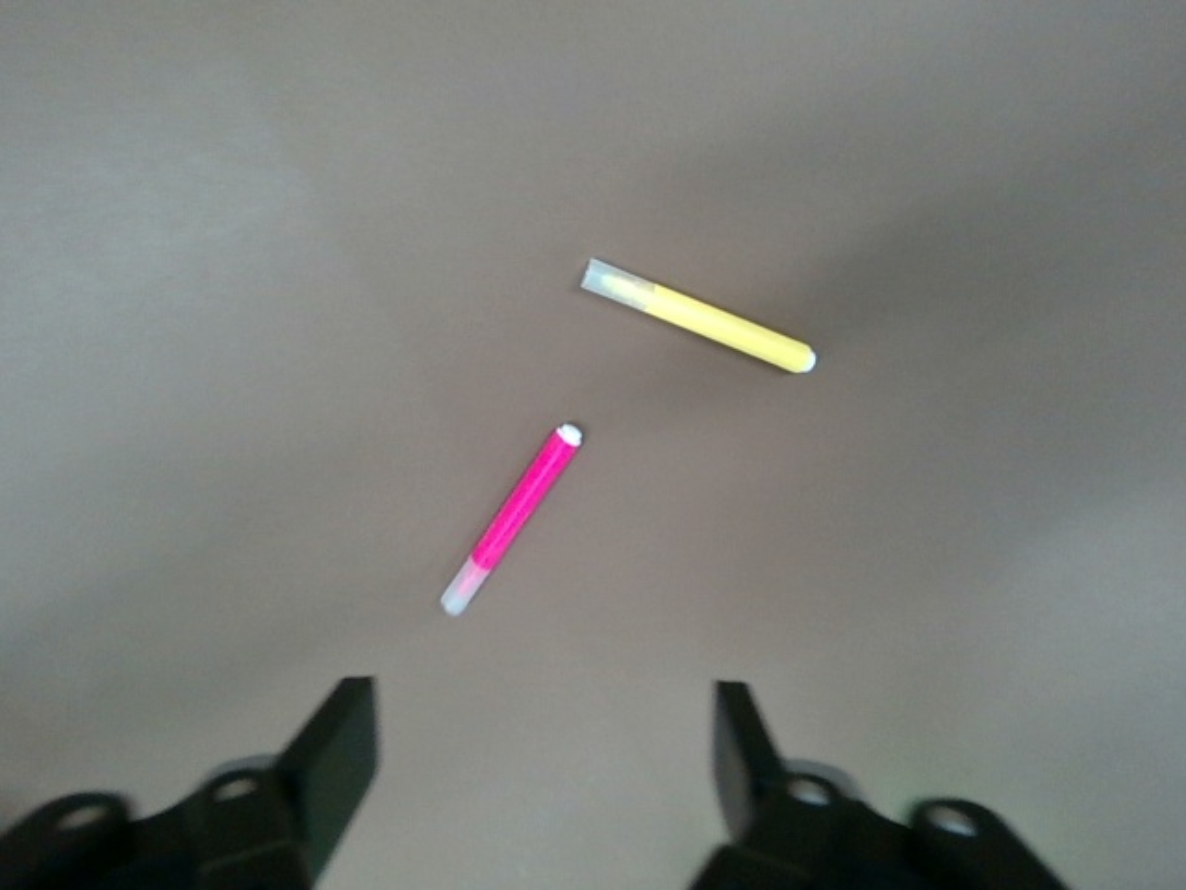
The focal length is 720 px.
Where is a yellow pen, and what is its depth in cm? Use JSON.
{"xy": [603, 279], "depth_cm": 36.0}
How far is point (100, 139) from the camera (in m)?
0.32
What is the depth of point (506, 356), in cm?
38.0
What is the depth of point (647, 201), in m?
0.36
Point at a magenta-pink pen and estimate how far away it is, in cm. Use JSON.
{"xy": [566, 436], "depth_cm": 39.5}
